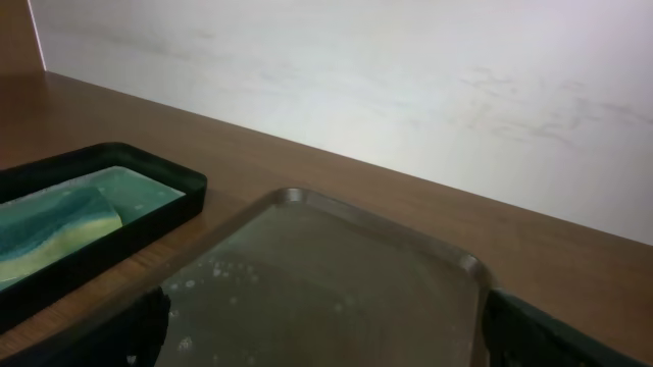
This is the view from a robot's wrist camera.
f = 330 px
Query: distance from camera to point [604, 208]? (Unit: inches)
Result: ~20.8 in
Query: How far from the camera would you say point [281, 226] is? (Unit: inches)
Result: ~17.0 in
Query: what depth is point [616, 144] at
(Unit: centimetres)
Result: ~49.2 cm
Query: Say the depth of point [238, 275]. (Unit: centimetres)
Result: ~34.1 cm
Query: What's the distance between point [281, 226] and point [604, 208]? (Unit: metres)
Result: ~0.518 m
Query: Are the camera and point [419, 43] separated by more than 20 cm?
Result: yes
